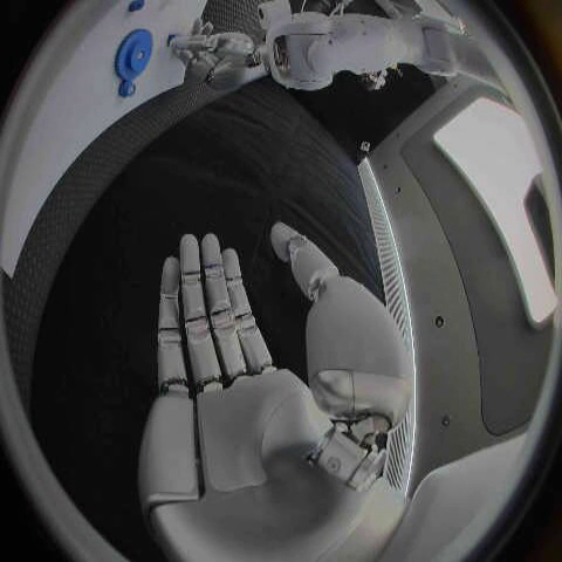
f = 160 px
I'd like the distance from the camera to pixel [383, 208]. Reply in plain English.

Pixel [383, 208] sits about 1.85 m away.

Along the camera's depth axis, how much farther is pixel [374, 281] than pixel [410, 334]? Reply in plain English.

Roughly 0.35 m.

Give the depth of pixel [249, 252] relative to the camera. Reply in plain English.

Depth: 0.73 m.

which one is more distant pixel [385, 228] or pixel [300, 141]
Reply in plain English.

Pixel [385, 228], I'd say.

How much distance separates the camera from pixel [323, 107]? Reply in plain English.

Maybe 1.91 m.

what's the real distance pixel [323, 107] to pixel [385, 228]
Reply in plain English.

Straight line: 1.83 m.

